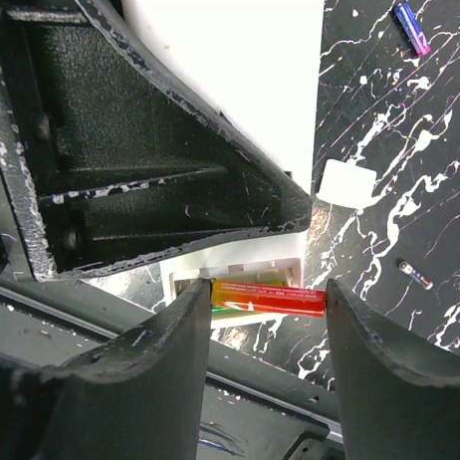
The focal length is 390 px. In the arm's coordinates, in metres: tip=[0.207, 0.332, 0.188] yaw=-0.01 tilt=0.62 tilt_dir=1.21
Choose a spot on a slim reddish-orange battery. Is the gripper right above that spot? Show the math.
Slim reddish-orange battery: at (274, 298)
Spot straight below the gripper: (271, 289)
Gap right in the image ≈ 0.001 m
Gap up in the image ≈ -0.001 m
Image right, in the arm's axes = (cos(yaw), sin(yaw)) = (cos(-0.01), sin(-0.01)) = (1.000, -0.010)
Image up, in the arm's axes = (-sin(yaw), cos(yaw)) = (0.010, 1.000)
Move = gap right * image right + gap up * image up = 0.001 * (1.000, -0.010) + (-0.001) * (0.010, 1.000) = (0.001, -0.001) m
Target = tip + move = (0.207, 0.332) + (0.001, -0.001) = (0.208, 0.331) m
Distance to move = sqrt(0.001^2 + (-0.001)^2) = 0.001 m
Lined up (within 0.02 m)? 0.001 < 0.02, so yes
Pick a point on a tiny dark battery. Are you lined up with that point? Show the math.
Tiny dark battery: at (412, 275)
Spot straight below the gripper: (271, 289)
Gap right in the image ≈ 0.185 m
Gap up in the image ≈ -0.084 m (measured parallel to the ground, though from here the point appears above the landing spot)
Image right, in the arm's axes = (cos(yaw), sin(yaw)) = (cos(-0.01), sin(-0.01)) = (1.000, -0.010)
Image up, in the arm's axes = (-sin(yaw), cos(yaw)) = (0.010, 1.000)
Move = gap right * image right + gap up * image up = 0.185 * (1.000, -0.010) + (-0.084) * (0.010, 1.000) = (0.184, -0.086) m
Target = tip + move = (0.207, 0.332) + (0.184, -0.086) = (0.391, 0.246) m
Distance to move = sqrt(0.184^2 + (-0.086)^2) = 0.203 m
Lined up (within 0.02 m)? 0.203 >= 0.02, so no
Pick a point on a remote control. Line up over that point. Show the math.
Remote control: at (242, 66)
Spot straight below the gripper: (271, 289)
Gap right in the image ≈ -0.011 m
Gap up in the image ≈ 0.077 m
Image right, in the arm's axes = (cos(yaw), sin(yaw)) = (cos(-0.01), sin(-0.01)) = (1.000, -0.010)
Image up, in the arm's axes = (-sin(yaw), cos(yaw)) = (0.010, 1.000)
Move = gap right * image right + gap up * image up = -0.011 * (1.000, -0.010) + 0.077 * (0.010, 1.000) = (-0.010, 0.077) m
Target = tip + move = (0.207, 0.332) + (-0.010, 0.077) = (0.197, 0.409) m
Distance to move = sqrt((-0.010)^2 + 0.077^2) = 0.078 m
Lined up before the move (within 0.02 m)? 0.078 >= 0.02, so no
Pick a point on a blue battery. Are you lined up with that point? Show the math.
Blue battery: at (411, 28)
Spot straight below the gripper: (271, 289)
Gap right in the image ≈ 0.155 m
Gap up in the image ≈ 0.132 m
Image right, in the arm's axes = (cos(yaw), sin(yaw)) = (cos(-0.01), sin(-0.01)) = (1.000, -0.010)
Image up, in the arm's axes = (-sin(yaw), cos(yaw)) = (0.010, 1.000)
Move = gap right * image right + gap up * image up = 0.155 * (1.000, -0.010) + 0.132 * (0.010, 1.000) = (0.156, 0.130) m
Target = tip + move = (0.207, 0.332) + (0.156, 0.130) = (0.363, 0.462) m
Distance to move = sqrt(0.156^2 + 0.130^2) = 0.203 m
Lined up (within 0.02 m)? 0.203 >= 0.02, so no
